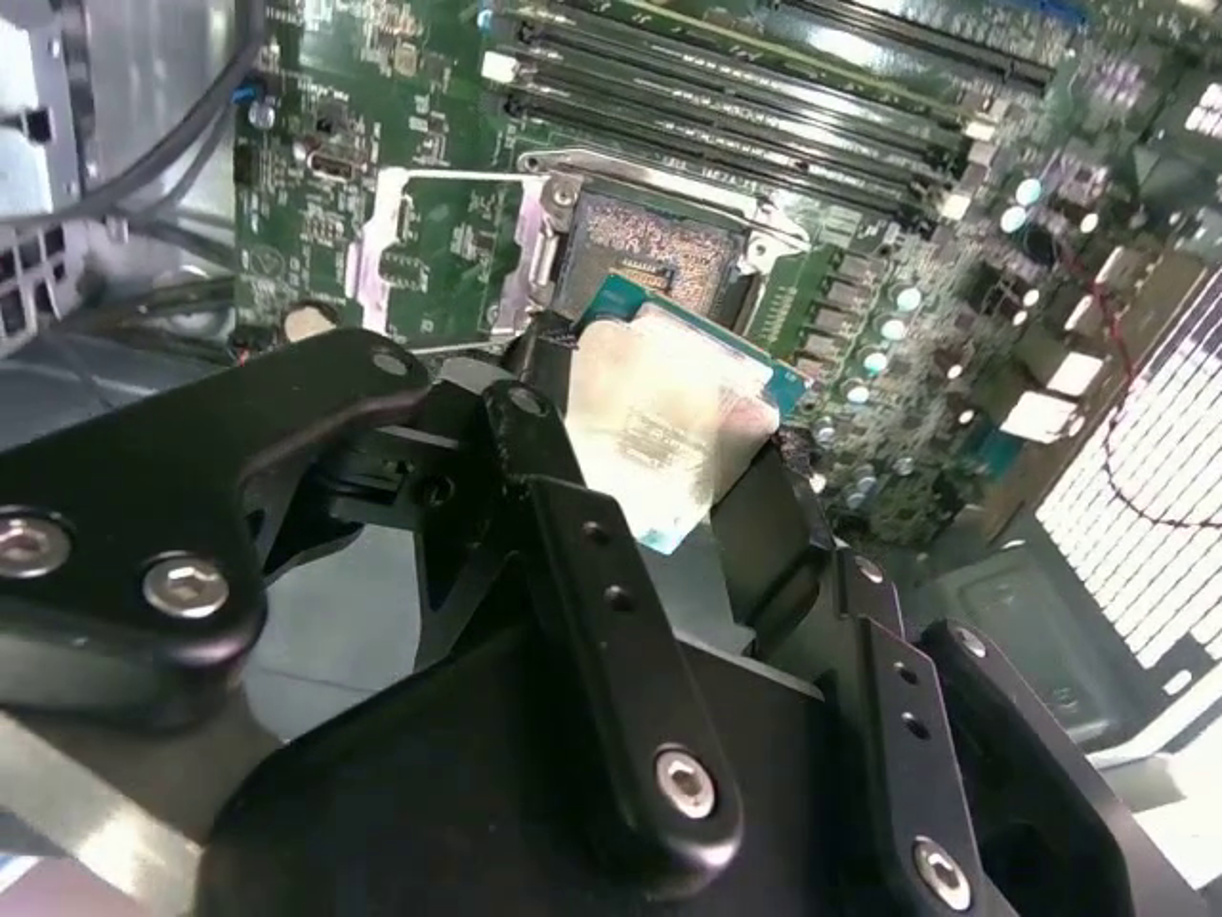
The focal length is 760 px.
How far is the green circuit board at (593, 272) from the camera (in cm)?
26.3
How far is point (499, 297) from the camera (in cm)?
27.6
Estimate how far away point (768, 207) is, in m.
0.254
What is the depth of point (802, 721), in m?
0.086
